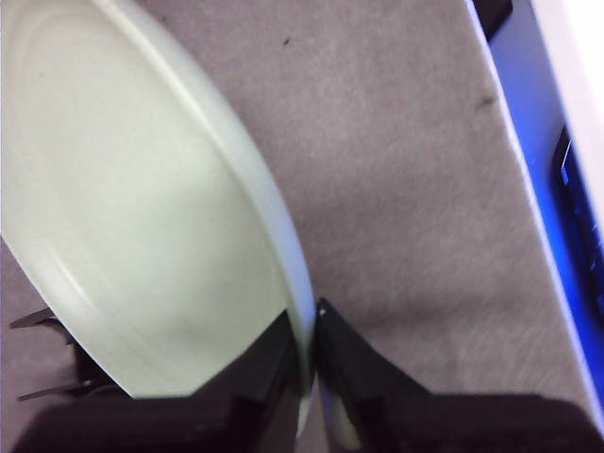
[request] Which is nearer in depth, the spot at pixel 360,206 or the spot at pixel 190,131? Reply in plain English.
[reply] The spot at pixel 190,131 is the nearer one.
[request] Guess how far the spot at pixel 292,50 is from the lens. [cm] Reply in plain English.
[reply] About 33.0 centimeters from the camera.
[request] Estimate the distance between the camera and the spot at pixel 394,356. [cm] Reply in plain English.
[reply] Close to 28.4 centimeters.
